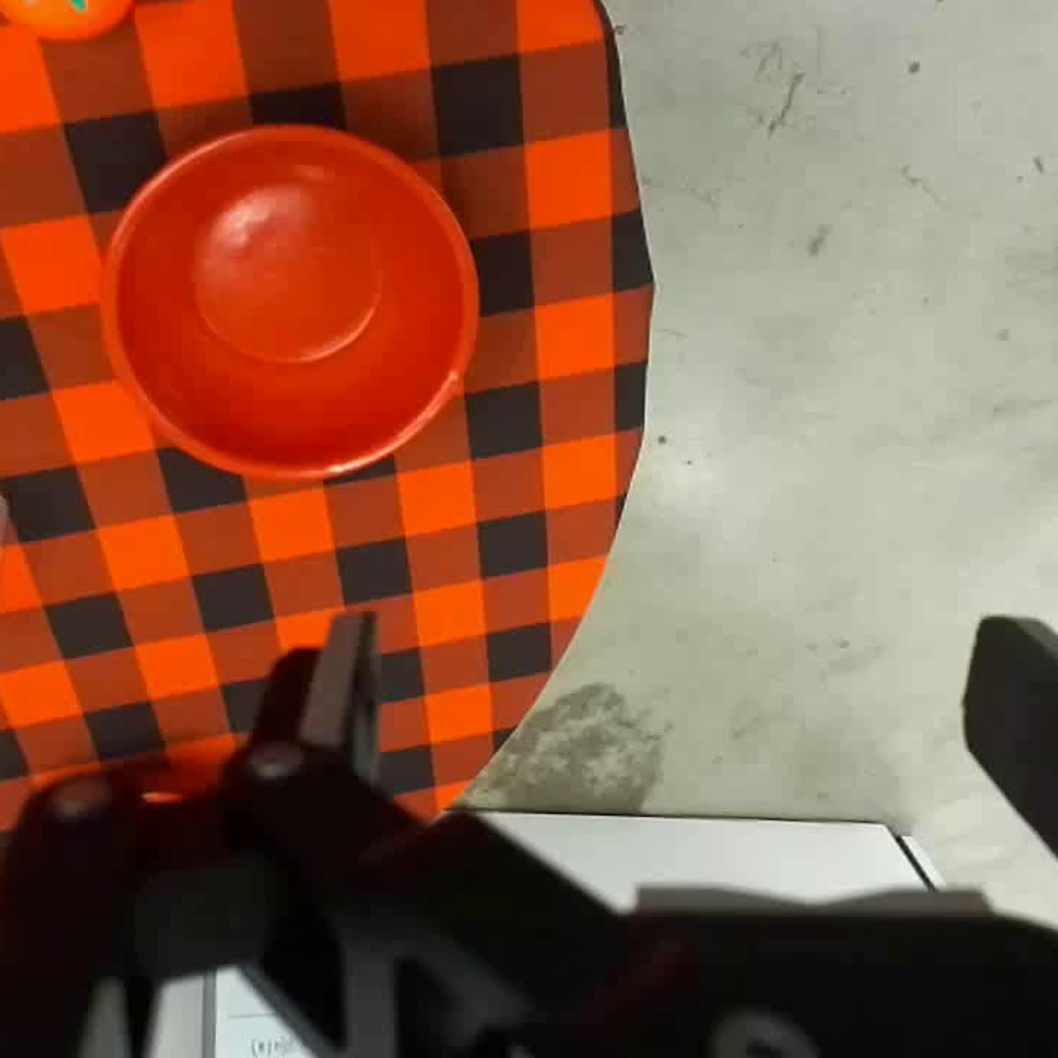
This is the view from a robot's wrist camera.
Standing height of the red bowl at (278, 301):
51 mm
